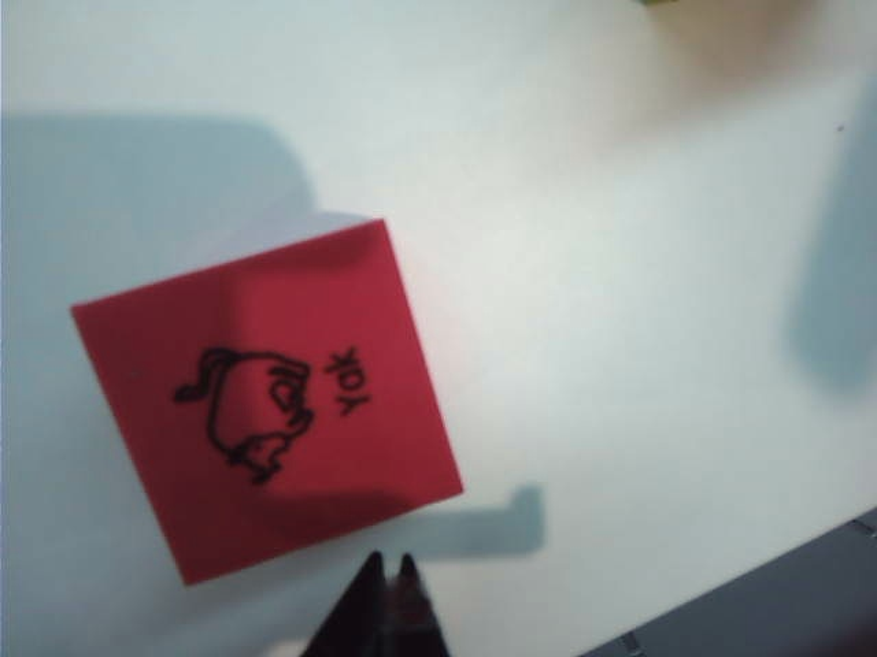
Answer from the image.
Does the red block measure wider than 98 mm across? nope
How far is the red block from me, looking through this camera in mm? approximately 99 mm
